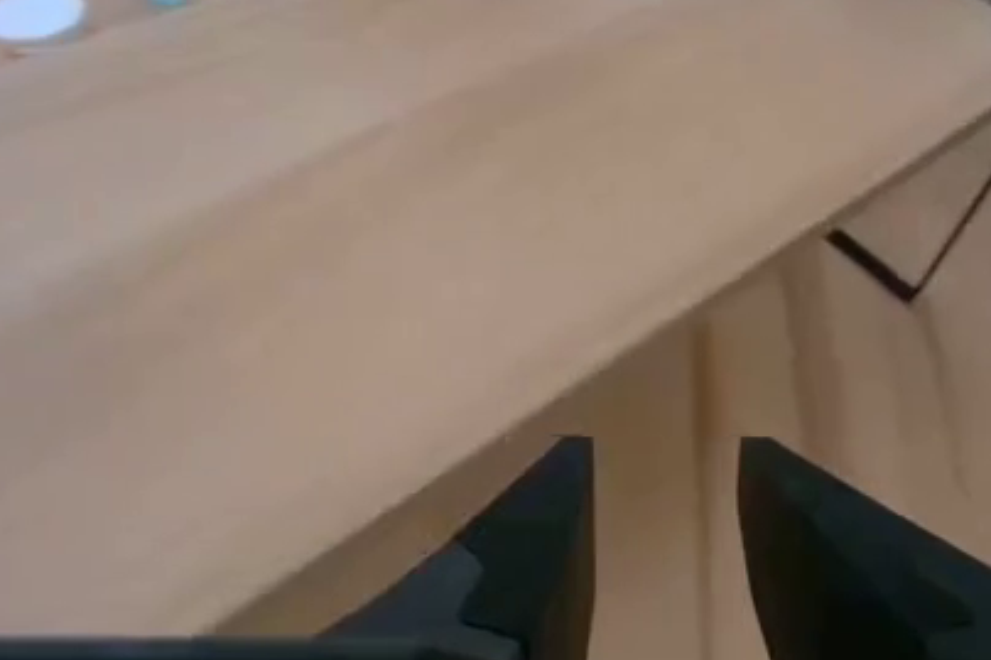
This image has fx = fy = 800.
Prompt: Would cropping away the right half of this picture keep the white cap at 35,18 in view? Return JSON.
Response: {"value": "yes"}

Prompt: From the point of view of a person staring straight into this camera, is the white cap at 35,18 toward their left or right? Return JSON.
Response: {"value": "right"}

